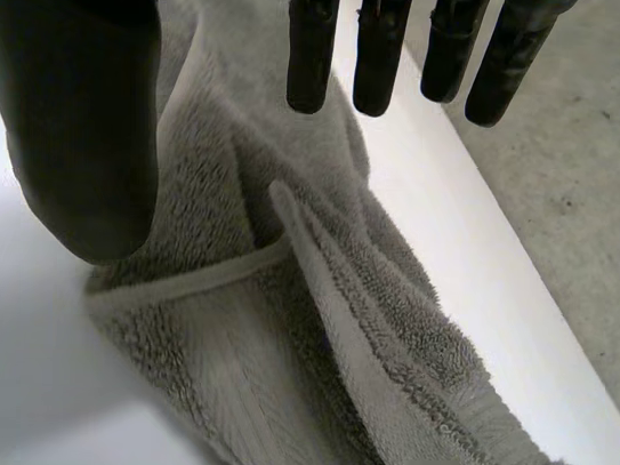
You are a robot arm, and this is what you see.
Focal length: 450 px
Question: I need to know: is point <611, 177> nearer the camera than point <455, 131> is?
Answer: yes

